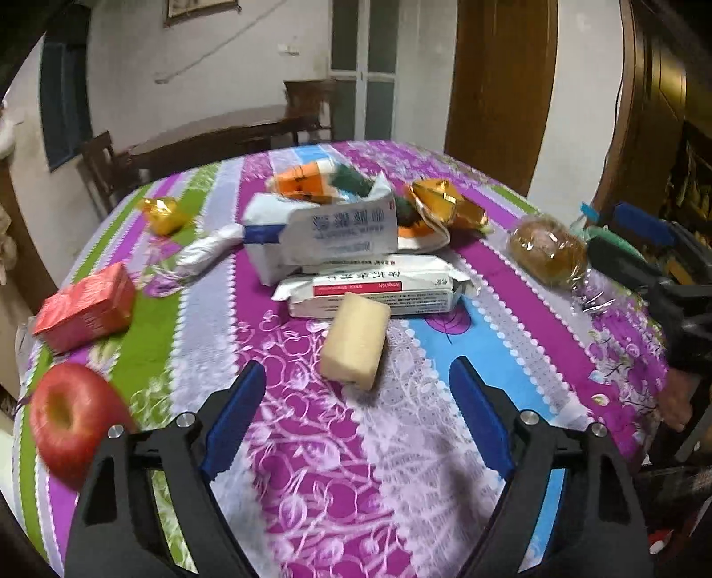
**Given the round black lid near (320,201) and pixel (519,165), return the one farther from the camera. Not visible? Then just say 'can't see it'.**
can't see it

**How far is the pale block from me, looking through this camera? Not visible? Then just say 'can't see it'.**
Close to 5.6 inches.

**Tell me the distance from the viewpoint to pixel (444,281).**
It's roughly 7.0 inches from the lens.

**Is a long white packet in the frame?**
yep

